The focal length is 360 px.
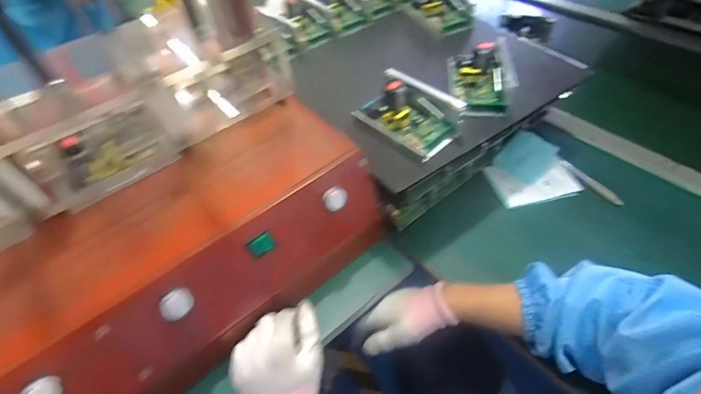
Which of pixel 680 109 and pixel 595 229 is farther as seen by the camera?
pixel 680 109

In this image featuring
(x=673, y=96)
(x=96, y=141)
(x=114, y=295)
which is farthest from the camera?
(x=673, y=96)

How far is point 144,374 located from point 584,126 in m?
0.744

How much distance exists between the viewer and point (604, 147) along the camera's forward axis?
23.98 inches

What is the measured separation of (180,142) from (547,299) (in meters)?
0.462

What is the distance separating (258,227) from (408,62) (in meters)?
0.466

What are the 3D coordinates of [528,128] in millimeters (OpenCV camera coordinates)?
(305, -118, 626)

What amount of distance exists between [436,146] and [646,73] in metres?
0.501

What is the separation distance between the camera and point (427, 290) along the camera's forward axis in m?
0.469

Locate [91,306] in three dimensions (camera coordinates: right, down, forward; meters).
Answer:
(-0.251, 0.106, 0.352)

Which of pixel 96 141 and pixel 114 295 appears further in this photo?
pixel 96 141

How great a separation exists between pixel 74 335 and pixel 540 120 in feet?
2.403

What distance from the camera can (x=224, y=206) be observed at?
431 millimetres

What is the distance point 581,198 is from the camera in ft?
1.818

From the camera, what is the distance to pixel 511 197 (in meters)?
0.582

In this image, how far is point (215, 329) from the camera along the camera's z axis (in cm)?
41.6

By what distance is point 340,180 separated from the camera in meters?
0.463

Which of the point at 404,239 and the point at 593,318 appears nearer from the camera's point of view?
the point at 593,318

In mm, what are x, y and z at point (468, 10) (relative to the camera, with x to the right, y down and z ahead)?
(216, -341, 667)

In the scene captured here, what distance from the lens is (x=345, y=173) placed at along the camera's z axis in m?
0.459

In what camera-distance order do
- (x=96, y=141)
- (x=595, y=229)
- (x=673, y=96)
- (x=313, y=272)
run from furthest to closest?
(x=673, y=96) → (x=595, y=229) → (x=313, y=272) → (x=96, y=141)

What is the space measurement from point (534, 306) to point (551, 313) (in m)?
0.019

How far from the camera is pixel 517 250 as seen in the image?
57.9 cm
